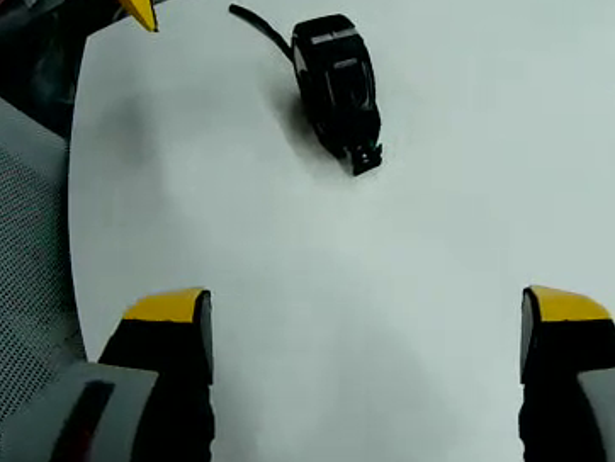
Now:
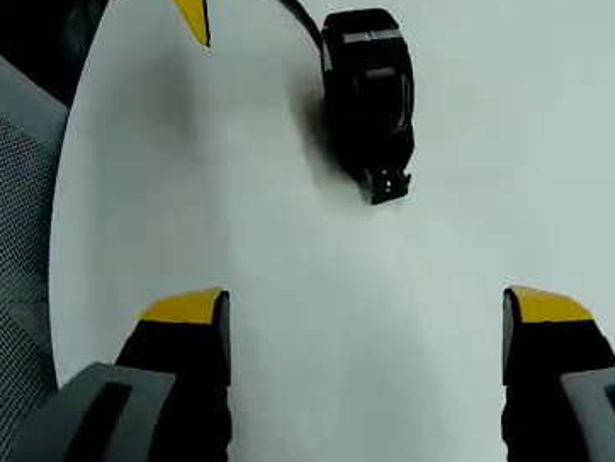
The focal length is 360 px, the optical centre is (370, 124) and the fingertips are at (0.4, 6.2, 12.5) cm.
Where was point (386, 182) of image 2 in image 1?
[362, 155]
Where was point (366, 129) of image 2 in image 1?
[340, 113]
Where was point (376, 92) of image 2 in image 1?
[344, 80]
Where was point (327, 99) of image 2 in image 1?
[302, 95]
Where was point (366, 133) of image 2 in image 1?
[340, 116]
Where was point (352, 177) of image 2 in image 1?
[334, 155]
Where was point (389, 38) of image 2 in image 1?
[349, 35]
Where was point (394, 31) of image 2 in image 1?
[352, 30]
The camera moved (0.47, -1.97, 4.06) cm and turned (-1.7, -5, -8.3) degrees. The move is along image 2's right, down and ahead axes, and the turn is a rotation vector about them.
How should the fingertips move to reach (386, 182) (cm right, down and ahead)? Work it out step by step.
In image 1: (362, 155)
Lens distortion: small
With the camera's turn undone = (362, 155) rotated by (1.7, 5, 8.3) degrees = (390, 145)
Parallax in y = 145 - 182 = -37 px
Pixels from centre = 145 - 124 = 21 px
Depth = (focal length * move down - pixels from centre * move ahead) / parallax = (360 * (-1.97) - 21 * 4.06) / (-37) = (-709.2 - 85.26) / (-37) = -794.46 / (-37) = 21.5 cm
Right of the camera = (x - centre x) * depth / focal length = (386 - 370) * 21.5 / 360 = 1.0 cm
Down from the camera = (y - centre y) * depth / focal length = (182 - 124) * 21.5 / 360 = 3.5 cm
Offset = (right, down, depth) - fingertips = (1.0, 3.5, 21.5) - (0.4, 6.2, 12.5) = (0.6, -2.7, 9.0) cm
If I closed now, would that point be between the fingertips? no
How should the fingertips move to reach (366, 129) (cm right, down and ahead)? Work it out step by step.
In image 1: (340, 113)
Lens distortion: small
With the camera's turn undone = (340, 113) rotated by (1.7, 5, 8.3) degrees = (374, 100)
Parallax in y = 100 - 129 = -29 px
Pixels from centre = 100 - 124 = -24 px
Depth = (focal length * move down - pixels from centre * move ahead) / parallax = (360 * (-1.97) - (-24) * 4.06) / (-29) = (-709.2 - (-97.44)) / (-29) = -611.76 / (-29) = 21.1 cm
Right of the camera = (x - centre x) * depth / focal length = (366 - 370) * 21.1 / 360 = -0.2 cm
Down from the camera = (y - centre y) * depth / focal length = (129 - 124) * 21.1 / 360 = 0.3 cm
Offset = (right, down, depth) - fingertips = (-0.2, 0.3, 21.1) - (0.4, 6.2, 12.5) = (-0.6, -5.9, 8.6) cm
If I closed now, would that point be between the fingertips? no
